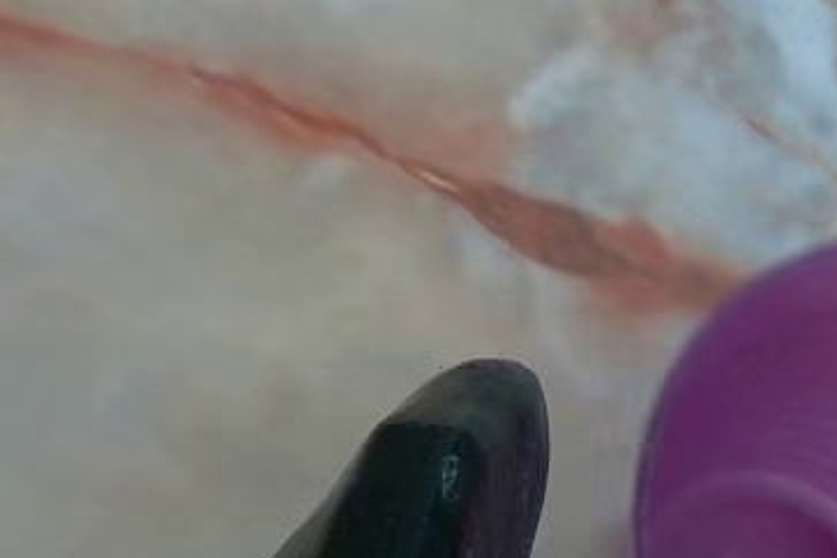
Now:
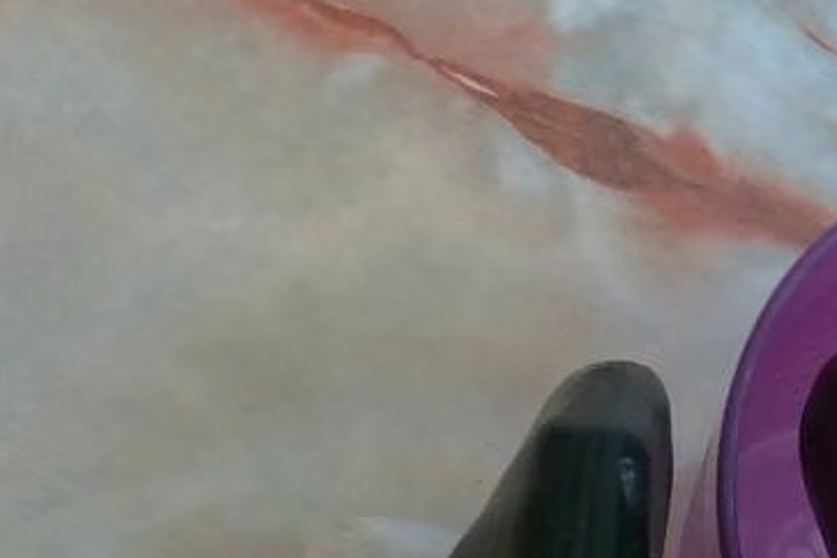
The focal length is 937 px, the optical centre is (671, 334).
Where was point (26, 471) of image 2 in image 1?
out of view
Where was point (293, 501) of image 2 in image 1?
out of view
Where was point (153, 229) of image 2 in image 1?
[139, 328]
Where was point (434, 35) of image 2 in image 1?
[400, 136]
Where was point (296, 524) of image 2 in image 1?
out of view
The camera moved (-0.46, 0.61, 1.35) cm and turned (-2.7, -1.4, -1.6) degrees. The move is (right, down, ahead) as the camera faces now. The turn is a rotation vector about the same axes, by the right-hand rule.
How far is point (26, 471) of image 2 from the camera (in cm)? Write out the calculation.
Match in image 1: out of view, so can't triangulate
Depth by eye ~ 13.9 cm
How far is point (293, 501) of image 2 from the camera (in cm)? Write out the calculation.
Match in image 1: out of view, so can't triangulate
Depth by eye ~ 14.5 cm
